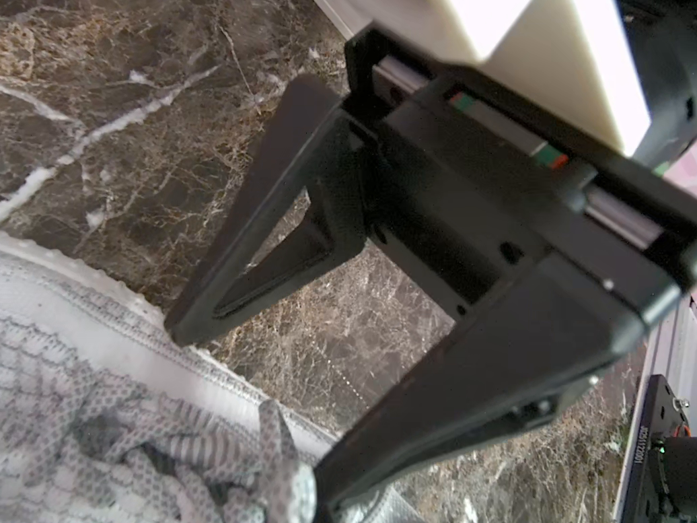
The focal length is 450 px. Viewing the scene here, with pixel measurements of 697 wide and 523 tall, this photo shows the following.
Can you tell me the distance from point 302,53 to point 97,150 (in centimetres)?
14.7

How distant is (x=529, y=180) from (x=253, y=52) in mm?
201

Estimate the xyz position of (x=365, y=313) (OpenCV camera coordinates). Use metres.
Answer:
(0.008, 0.028, 0.264)

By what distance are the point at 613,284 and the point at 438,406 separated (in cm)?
4.1

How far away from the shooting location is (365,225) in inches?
6.09

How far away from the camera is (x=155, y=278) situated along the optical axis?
186mm

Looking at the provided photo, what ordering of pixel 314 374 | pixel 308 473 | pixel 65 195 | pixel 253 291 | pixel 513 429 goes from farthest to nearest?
pixel 314 374
pixel 65 195
pixel 253 291
pixel 513 429
pixel 308 473

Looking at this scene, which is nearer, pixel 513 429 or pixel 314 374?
pixel 513 429

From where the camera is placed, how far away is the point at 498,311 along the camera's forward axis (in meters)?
0.099

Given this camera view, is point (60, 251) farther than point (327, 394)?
No

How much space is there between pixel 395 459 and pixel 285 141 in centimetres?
8.3

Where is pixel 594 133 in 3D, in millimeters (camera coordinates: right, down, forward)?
(53, -26, 107)

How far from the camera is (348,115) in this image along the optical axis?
130mm

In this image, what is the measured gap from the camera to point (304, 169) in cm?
12.7

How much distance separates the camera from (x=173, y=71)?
218 millimetres

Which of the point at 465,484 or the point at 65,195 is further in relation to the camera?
the point at 465,484

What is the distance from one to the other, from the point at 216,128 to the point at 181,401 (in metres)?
0.135

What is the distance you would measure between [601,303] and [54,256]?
6.36 inches

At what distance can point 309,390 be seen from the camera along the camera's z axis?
0.225 m

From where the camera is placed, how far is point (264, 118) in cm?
25.1

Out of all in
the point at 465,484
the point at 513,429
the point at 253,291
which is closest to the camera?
the point at 513,429

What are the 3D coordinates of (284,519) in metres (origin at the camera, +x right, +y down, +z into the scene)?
(-0.012, 0.043, 0.078)

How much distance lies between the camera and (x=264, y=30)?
26.6cm
